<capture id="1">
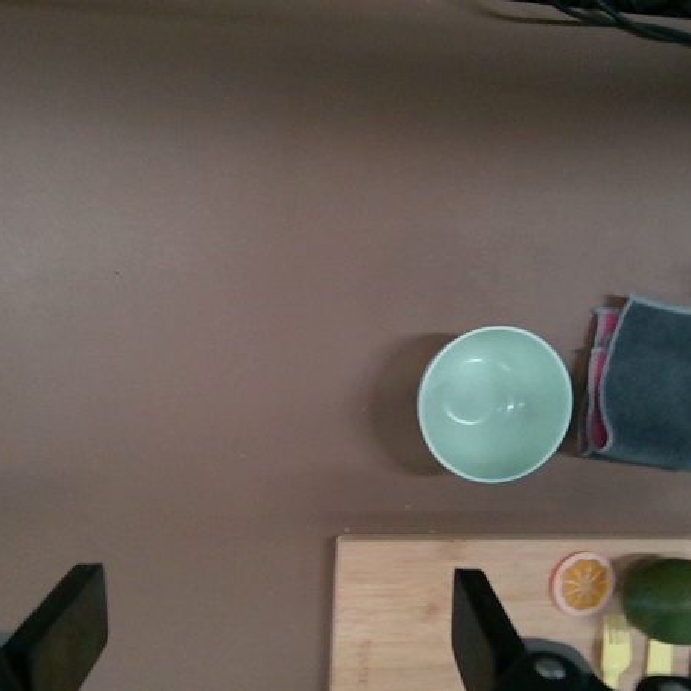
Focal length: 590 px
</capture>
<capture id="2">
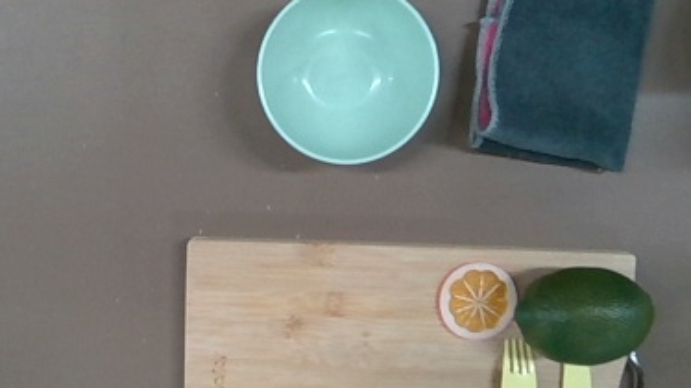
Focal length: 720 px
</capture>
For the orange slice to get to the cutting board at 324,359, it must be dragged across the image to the left.
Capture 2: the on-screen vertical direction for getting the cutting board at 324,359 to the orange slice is up
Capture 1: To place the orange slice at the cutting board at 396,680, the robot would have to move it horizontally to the left in the image.
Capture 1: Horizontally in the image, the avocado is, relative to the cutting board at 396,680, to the right.
